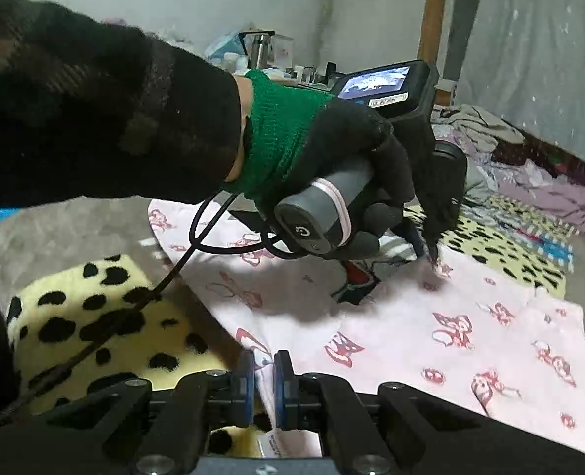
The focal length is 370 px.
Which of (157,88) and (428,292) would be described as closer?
(157,88)

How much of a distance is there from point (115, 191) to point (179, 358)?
0.315 ft

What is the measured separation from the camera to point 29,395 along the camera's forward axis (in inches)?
5.80

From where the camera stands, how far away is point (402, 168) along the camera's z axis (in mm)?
232

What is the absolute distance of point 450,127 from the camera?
54.45 inches

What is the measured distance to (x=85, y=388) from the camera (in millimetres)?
156

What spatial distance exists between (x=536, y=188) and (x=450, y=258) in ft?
3.32

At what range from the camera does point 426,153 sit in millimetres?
250

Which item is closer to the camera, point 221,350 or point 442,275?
point 221,350

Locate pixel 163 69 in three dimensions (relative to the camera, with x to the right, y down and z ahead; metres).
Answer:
(-0.053, -0.073, 0.139)

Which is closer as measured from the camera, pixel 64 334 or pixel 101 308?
pixel 64 334

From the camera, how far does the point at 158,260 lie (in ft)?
0.92

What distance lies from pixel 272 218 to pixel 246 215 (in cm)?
20.2

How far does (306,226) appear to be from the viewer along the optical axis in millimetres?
200

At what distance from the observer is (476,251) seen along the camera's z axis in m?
0.46

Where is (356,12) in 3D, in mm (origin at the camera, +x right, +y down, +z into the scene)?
(427, -1426, 1978)

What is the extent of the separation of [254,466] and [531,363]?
27.4 cm

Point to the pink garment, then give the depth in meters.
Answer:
(441, 334), 0.253 meters
